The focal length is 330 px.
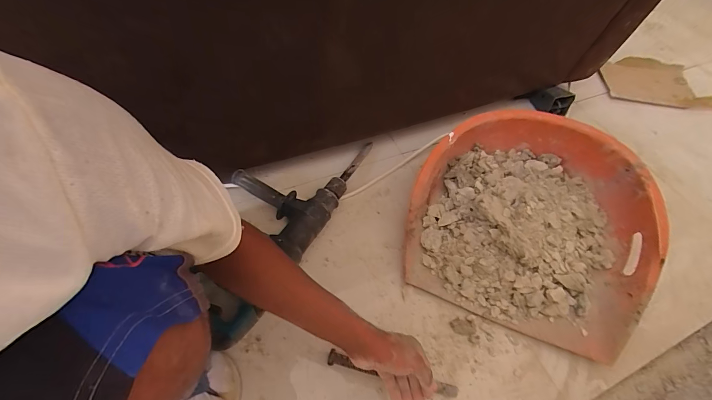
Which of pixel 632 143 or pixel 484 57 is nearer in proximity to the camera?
pixel 484 57

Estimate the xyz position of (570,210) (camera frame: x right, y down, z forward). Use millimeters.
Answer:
(415, 20, 636)

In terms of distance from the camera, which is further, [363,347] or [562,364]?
[562,364]

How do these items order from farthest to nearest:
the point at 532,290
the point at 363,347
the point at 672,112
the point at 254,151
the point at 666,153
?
1. the point at 672,112
2. the point at 666,153
3. the point at 254,151
4. the point at 532,290
5. the point at 363,347

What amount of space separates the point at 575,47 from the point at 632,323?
0.65 metres

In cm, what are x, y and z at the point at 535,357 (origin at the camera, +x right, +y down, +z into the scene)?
(32.1, 28.3, 58.8)

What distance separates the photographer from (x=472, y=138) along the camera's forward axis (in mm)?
711

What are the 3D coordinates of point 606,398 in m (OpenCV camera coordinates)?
(0.455, 0.362, 0.597)

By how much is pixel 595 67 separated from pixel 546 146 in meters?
0.41

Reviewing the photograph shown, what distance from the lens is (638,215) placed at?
64.0cm

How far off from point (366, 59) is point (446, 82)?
0.859ft

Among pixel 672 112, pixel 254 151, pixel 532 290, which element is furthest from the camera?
pixel 672 112

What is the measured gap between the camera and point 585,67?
0.91 m

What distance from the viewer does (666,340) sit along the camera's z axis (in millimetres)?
630

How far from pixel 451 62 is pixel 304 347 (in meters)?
0.66

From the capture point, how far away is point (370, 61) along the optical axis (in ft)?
2.02

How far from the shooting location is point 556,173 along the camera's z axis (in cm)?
70.7

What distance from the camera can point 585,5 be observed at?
71.7 cm

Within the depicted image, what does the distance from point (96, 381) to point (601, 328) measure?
72.8 centimetres

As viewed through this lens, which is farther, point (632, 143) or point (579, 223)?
point (632, 143)

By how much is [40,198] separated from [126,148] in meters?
0.06

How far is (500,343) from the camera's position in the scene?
59.7 centimetres

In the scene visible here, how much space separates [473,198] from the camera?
0.68 metres
